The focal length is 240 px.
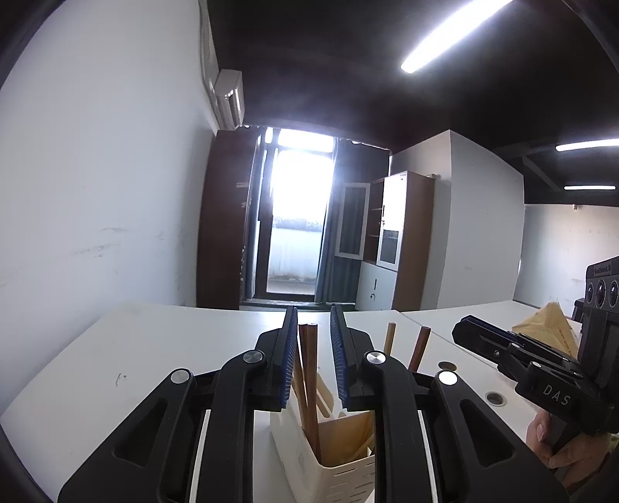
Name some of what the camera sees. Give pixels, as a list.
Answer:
- upright dark chopstick (309, 379)

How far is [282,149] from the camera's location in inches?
120.73

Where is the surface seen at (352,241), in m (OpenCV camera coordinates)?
(0.530, -0.197, 3.090)

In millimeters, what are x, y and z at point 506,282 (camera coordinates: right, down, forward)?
(2491, 327, 2271)

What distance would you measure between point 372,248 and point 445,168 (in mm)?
1284

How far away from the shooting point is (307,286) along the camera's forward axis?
3.429 meters

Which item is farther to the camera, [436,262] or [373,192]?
[373,192]

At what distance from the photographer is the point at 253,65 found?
176.2 cm

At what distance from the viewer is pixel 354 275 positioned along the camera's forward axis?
10.510 ft

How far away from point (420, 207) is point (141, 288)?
243.4 centimetres

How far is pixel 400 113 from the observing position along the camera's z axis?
2.367m

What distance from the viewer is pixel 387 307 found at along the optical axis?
2.351 metres

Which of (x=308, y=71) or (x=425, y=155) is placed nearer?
(x=308, y=71)

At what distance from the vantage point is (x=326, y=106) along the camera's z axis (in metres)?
2.452

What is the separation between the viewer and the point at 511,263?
7.398 feet

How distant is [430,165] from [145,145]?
2611mm

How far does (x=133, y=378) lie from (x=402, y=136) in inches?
138.41

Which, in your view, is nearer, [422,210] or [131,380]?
[131,380]
